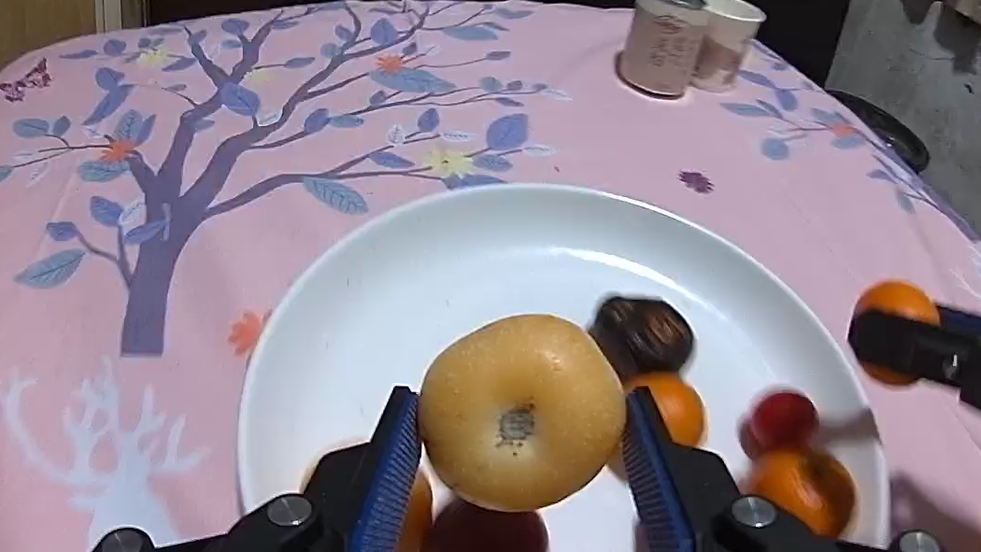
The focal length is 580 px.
Which way does the small round red tomato located at (x=785, y=419) slide in the picture if it's pulled toward the large yellow-orange fruit located at (x=519, y=406), left or right? -> left
A list sorted from nearest to farthest from the camera puts the large yellow-orange fruit located at (x=519, y=406) before the small round red tomato located at (x=785, y=419). Is that order wrong or correct? -> correct
Scanning the image column by column from left to right, which do you reach first, the large yellow-orange fruit located at (x=519, y=406) or the small round red tomato located at (x=785, y=419)? -> the large yellow-orange fruit
